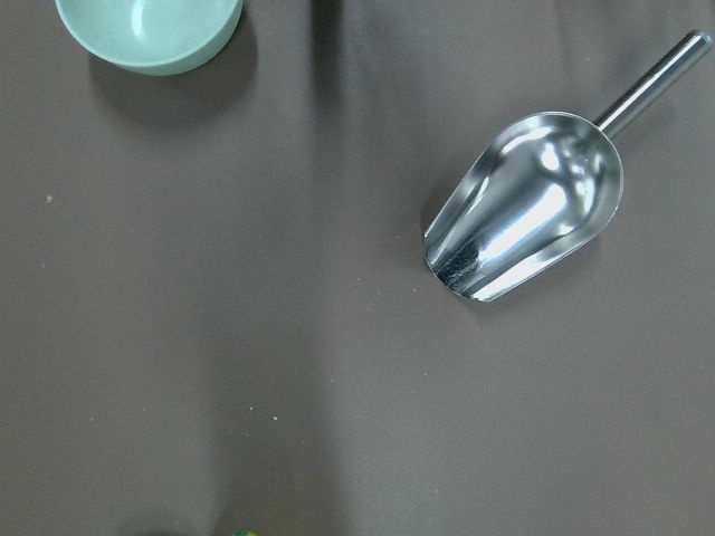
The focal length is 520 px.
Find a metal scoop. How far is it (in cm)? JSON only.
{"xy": [542, 190], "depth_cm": 37.1}
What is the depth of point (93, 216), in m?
0.404
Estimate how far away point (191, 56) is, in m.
0.365
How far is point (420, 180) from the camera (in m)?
0.398
